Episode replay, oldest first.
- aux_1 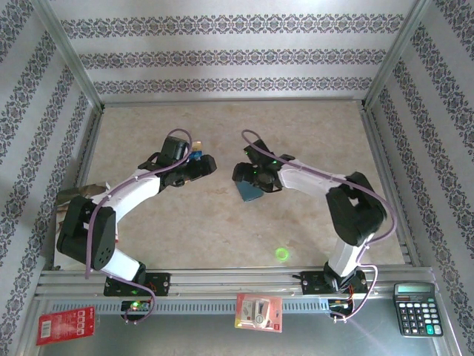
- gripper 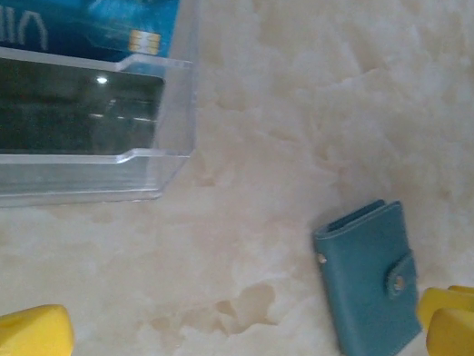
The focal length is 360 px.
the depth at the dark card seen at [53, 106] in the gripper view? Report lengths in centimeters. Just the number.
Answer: 12.5
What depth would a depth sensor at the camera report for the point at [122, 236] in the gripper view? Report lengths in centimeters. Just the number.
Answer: 17.1
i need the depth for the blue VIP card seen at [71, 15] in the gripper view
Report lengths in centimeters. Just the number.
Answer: 12.4
